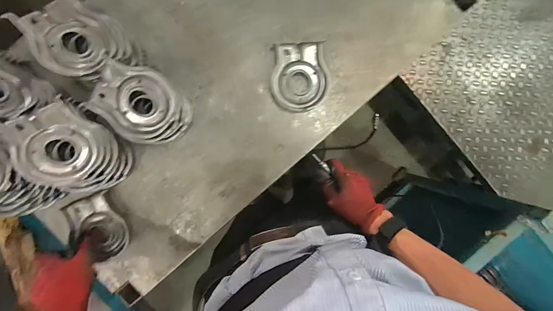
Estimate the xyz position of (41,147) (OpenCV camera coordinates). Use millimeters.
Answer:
(-353, -12, 396)

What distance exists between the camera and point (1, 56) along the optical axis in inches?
17.10

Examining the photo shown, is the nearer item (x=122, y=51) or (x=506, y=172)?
(x=122, y=51)

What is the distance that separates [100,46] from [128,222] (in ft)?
1.029

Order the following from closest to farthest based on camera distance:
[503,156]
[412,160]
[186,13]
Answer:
1. [186,13]
2. [503,156]
3. [412,160]

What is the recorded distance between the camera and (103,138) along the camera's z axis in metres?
0.423

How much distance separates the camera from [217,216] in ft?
1.676

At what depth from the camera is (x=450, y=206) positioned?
33.74 inches

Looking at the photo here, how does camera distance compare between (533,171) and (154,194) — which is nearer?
(154,194)

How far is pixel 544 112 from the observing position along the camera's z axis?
0.954m

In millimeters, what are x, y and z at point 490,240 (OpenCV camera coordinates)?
(539, 213, 665)

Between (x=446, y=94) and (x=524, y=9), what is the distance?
0.361 m

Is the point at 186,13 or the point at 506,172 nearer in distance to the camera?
the point at 186,13

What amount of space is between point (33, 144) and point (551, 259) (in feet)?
3.858

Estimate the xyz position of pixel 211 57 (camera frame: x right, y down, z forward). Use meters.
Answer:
(-0.124, -0.186, 0.498)

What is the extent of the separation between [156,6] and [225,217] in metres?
0.413

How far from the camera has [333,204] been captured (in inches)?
18.09

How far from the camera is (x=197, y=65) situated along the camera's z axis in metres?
0.497

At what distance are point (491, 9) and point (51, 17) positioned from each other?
1.245 m

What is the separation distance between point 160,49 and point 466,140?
1036mm

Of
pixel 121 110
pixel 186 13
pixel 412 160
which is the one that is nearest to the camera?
pixel 121 110

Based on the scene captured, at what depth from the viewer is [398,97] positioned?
1227 mm

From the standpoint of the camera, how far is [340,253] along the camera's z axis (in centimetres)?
27.2
